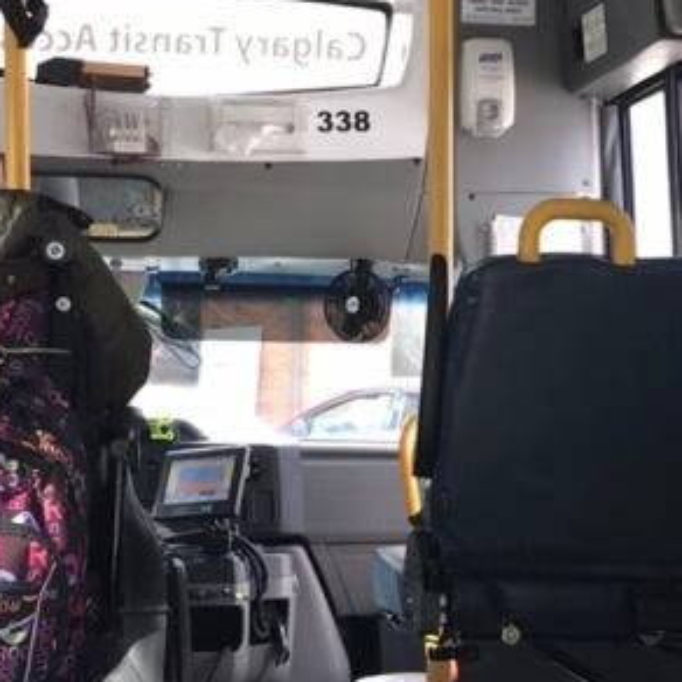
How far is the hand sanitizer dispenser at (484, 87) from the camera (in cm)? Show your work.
Edge pixels: (487, 37), (487, 137)
Actual size ≈ 34.5 cm
Size in pixels = 137 − 37 = 100 px
Focal length ≈ 1650 px
Depth = focal length × actual size / size in pixels = 1650 × 34.5 / 100 = 569.2 cm
